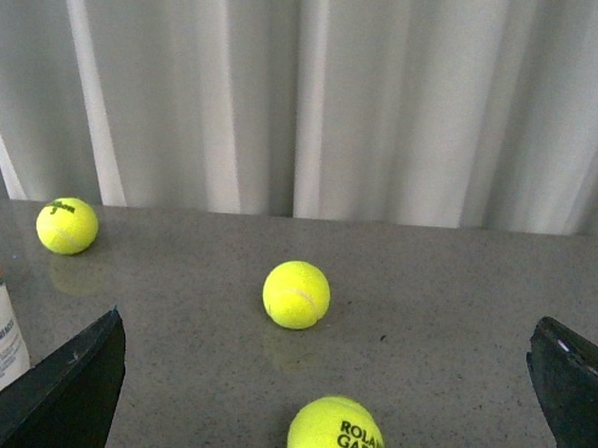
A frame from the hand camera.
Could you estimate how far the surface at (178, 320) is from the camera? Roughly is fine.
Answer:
Around 50cm.
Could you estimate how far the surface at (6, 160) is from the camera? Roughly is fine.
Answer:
Around 65cm.
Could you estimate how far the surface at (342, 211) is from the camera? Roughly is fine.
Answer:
Around 70cm.
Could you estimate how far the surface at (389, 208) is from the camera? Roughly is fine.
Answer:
Around 71cm.
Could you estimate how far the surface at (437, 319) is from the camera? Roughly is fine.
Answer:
Around 52cm.
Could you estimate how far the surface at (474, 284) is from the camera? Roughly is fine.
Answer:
Around 58cm.
